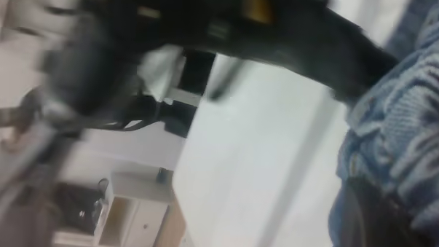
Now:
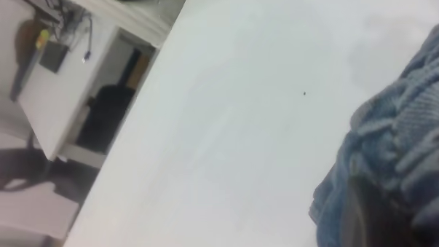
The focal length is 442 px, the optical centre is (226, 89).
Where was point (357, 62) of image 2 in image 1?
[392, 3]
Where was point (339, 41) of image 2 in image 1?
out of view
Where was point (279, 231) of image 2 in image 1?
[333, 134]
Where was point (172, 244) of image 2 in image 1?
[261, 152]
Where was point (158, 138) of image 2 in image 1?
[246, 76]
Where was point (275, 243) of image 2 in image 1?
[330, 143]
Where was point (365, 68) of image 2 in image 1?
[397, 7]
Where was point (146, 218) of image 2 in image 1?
[241, 136]
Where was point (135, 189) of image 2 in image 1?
[231, 116]
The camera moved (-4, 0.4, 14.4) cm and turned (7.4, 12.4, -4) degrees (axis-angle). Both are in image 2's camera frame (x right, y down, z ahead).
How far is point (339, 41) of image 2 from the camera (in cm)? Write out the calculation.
Match in image 1: out of view, so can't triangulate
Depth by eye ≈ 42.9 cm
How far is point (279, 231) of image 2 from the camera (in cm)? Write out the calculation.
Match in image 1: (333, 134)
Lens distortion: small
Without the rotation = (333, 134) rotated by (-7.4, -12.4, 4) degrees = (231, 195)
Shift in x = 231 - 279 = -48 px
Pixels from centre = 231 - 226 = 5 px
Depth = (focal length × move right - pixels from centre × move ahead) / shift = (442 × (-4) - 5 × 14.4) / (-48) = (-1768 - 72) / (-48) = -1840 / (-48) = 38.3 cm
